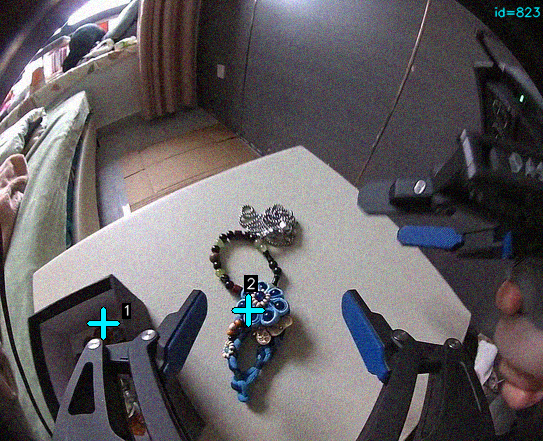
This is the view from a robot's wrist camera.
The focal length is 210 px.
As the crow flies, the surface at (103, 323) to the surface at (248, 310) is 0.128 m.
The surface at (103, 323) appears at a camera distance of 0.119 m.
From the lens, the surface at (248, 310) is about 0.143 m away.
